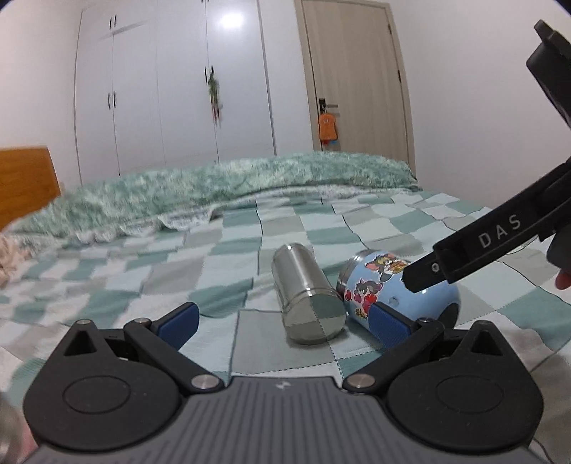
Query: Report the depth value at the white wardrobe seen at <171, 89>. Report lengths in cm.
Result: 168.0 centimetres.
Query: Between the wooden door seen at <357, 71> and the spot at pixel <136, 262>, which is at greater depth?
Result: The wooden door seen at <357, 71>.
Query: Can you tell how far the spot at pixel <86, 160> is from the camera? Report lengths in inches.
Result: 68.0 inches.
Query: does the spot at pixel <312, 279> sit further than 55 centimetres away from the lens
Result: No.
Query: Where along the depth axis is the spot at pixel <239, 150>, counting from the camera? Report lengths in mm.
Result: 1895 millimetres.
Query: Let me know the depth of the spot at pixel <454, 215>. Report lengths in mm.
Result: 536 millimetres.
